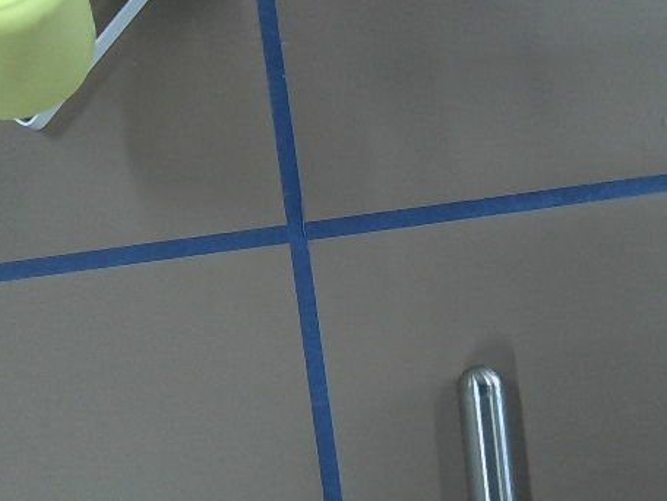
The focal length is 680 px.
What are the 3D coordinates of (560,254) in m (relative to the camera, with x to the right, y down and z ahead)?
(0.123, 0.002, 0.367)

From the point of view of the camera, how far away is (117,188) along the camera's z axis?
1.190 ft

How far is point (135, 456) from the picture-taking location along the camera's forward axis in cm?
36.4

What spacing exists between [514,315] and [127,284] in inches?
8.18

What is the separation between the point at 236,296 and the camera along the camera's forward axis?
0.364 metres

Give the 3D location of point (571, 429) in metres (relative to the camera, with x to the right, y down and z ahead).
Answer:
(0.130, 0.098, 0.368)

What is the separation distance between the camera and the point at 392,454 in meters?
0.367

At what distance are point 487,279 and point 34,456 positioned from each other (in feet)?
0.854

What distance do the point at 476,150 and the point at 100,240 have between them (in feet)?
0.676

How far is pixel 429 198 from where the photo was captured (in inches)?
14.39

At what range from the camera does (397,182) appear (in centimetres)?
36.5

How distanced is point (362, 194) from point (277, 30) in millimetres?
98

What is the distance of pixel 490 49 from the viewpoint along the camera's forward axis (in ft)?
1.199

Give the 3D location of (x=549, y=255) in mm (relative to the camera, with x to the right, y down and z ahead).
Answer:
(117, 3, 367)

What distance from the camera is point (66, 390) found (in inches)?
14.30

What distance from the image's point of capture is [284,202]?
36.4 cm

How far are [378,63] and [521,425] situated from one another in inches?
8.27

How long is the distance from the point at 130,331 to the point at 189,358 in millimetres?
34
